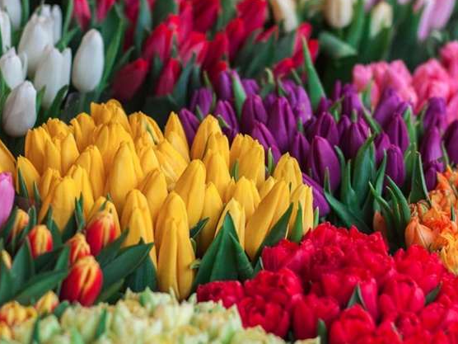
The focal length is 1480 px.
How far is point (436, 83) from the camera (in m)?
1.527
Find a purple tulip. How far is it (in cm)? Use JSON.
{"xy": [324, 162], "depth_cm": 126.7}
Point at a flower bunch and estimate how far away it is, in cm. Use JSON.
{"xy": [160, 189], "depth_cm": 110.8}
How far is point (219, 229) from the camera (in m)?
1.099
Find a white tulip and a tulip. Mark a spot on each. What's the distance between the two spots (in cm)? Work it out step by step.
White tulip: pixel (89, 62), depth ≈ 139.0 cm
Tulip: pixel (175, 254), depth ≈ 107.7 cm
Gap in the image plane ≈ 18.7 cm
Depth gap = 139.0 - 107.7 = 31.3 cm
Straight-line distance = √(gap in the image plane² + depth gap²) = √(18.7² + 31.3²) = 36.5 cm
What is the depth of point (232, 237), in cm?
108.2
